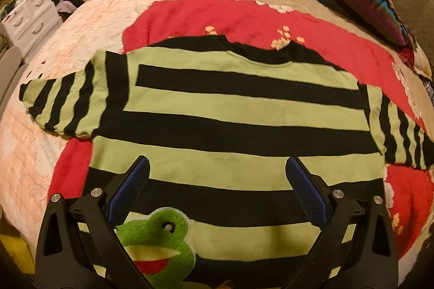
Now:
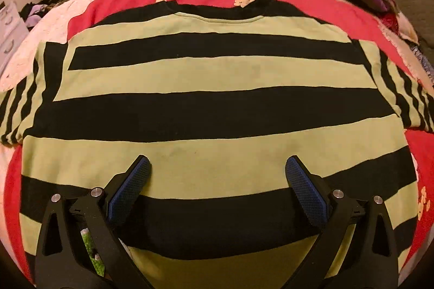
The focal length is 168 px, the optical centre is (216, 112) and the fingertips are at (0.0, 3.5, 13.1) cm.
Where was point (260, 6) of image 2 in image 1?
[292, 52]
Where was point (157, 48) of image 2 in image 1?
[212, 82]
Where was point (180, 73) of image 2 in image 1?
[231, 107]
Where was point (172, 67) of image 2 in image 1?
[225, 102]
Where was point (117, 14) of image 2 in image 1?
[175, 39]
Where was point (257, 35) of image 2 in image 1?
[287, 80]
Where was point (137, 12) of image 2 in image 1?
[194, 42]
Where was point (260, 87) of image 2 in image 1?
[283, 125]
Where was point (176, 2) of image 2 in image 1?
[226, 38]
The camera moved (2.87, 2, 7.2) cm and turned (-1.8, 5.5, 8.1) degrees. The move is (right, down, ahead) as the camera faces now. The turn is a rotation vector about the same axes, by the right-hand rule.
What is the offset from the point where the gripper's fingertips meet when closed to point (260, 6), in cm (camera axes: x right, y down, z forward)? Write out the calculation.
Match in image 1: (292, 52)
Lens distortion: too large to triangulate
Estimated depth ≈ 20.3 cm
Right of the camera ≈ 6.4 cm
Down from the camera ≈ -15.6 cm
Offset = (right, down, depth) − fingertips = (6.4, -15.6, 20.3) − (0.0, 3.5, 13.1) = (6.4, -19.1, 7.2) cm
Between the fingers? no
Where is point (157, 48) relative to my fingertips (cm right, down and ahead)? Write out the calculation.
Match in image 1: (212, 82)
Lens distortion: too large to triangulate
Estimated depth ≈ 15.6 cm
Right of the camera ≈ -6.2 cm
Down from the camera ≈ -6.6 cm
Offset = (right, down, depth) − fingertips = (-6.2, -6.6, 15.6) − (0.0, 3.5, 13.1) = (-6.2, -10.1, 2.5) cm
Between the fingers? no
